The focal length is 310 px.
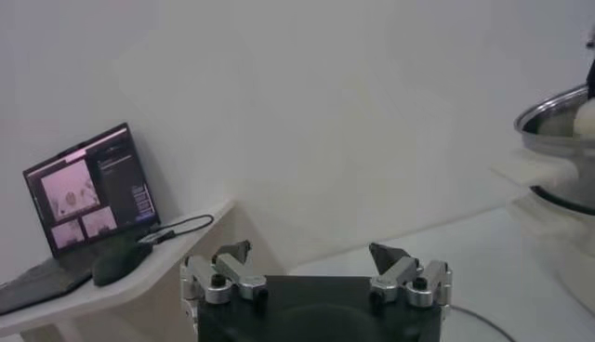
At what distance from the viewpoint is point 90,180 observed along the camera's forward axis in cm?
75.6

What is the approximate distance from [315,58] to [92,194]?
2.090 ft

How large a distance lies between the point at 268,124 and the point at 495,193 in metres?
0.484

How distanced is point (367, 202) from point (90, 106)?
2.278 ft

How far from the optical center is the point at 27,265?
88.7 centimetres

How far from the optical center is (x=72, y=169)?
2.514 feet

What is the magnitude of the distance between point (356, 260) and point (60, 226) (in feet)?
2.507

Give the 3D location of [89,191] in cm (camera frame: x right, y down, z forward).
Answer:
(-52.6, 4.9, 76.1)

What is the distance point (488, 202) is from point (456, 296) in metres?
0.258

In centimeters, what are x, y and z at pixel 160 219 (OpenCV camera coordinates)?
(-33.1, 11.3, 72.6)

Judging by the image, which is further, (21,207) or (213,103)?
(21,207)

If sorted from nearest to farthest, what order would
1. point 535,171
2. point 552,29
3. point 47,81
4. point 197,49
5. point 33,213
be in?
1. point 535,171
2. point 552,29
3. point 197,49
4. point 47,81
5. point 33,213

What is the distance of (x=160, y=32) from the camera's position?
66.2cm

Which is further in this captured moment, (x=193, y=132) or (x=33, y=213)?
(x=33, y=213)

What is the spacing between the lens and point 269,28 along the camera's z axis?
616 millimetres

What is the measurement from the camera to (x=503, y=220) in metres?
0.561

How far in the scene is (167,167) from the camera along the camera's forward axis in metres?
0.730

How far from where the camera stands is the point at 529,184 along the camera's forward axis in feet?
0.951

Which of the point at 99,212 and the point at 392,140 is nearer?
the point at 392,140

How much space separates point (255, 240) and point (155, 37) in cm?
50.7

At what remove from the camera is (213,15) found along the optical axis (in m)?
0.632

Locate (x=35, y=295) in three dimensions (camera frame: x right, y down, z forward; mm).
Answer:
(-456, 212, 524)

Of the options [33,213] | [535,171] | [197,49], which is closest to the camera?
[535,171]
